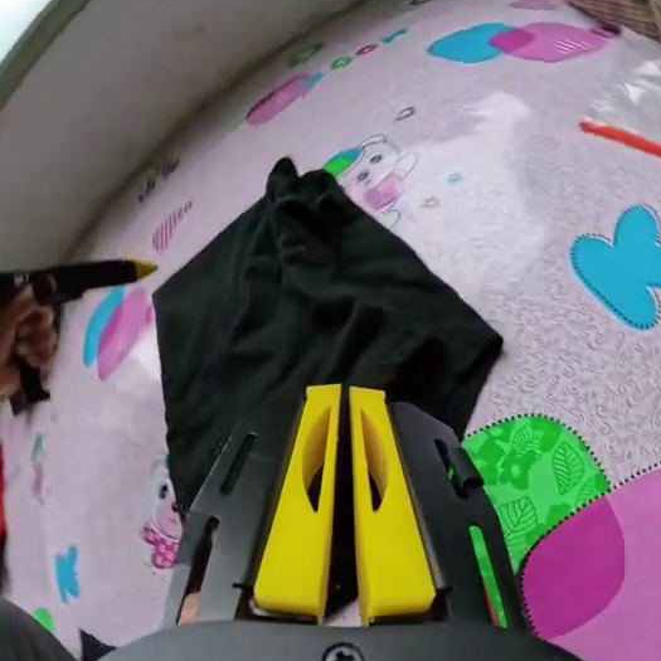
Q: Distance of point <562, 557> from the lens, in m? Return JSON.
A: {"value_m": 0.151}
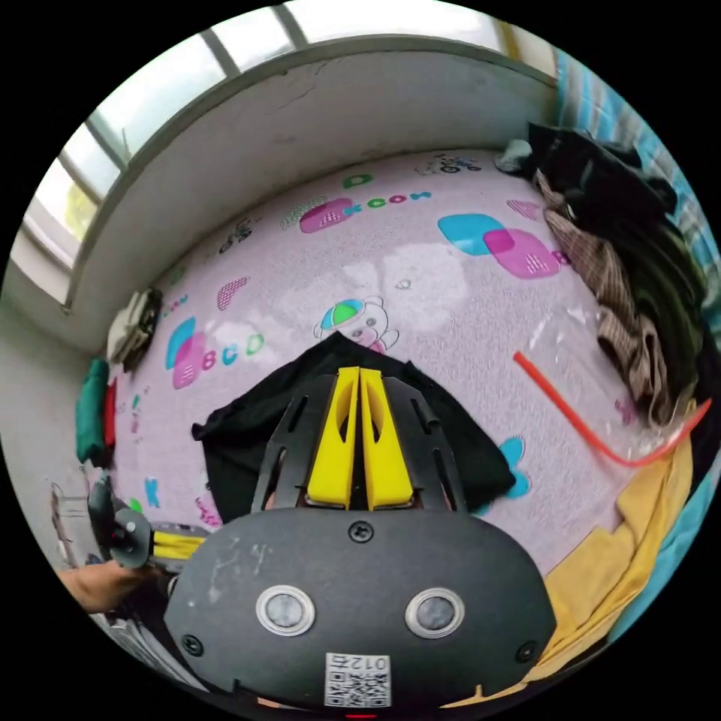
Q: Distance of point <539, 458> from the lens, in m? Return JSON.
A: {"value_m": 0.202}
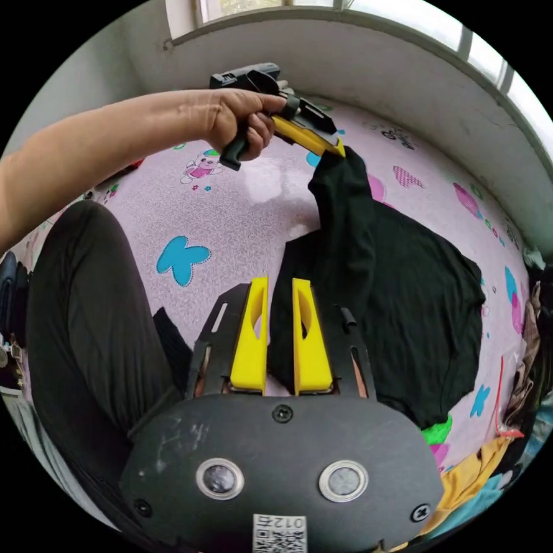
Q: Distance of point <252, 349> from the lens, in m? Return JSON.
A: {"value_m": 0.069}
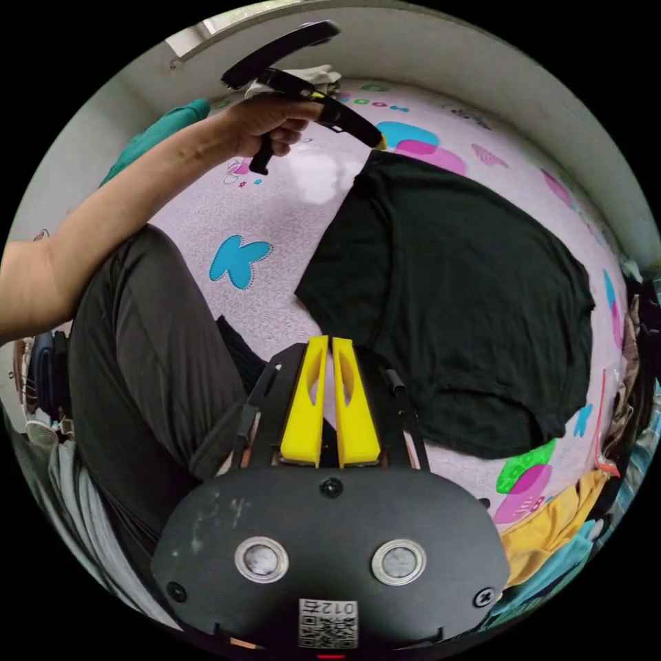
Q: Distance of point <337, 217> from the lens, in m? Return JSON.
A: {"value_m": 0.233}
